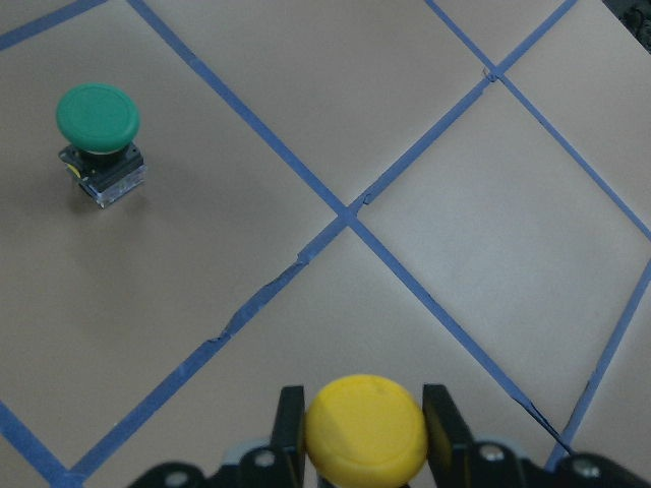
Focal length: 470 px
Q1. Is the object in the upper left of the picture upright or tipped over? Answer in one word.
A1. Upright

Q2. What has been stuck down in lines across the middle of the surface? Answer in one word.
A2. Tape

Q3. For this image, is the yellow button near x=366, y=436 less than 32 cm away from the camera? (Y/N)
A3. Y

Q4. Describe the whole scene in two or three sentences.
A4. A pale, greyish-beige surface is divided into a grid by strips of blue tape. A round green push button on a black and clear base stands in one of the squares at the upper left. At the bottom edge, a round yellow button top sits between the dark fingers of a gripper.

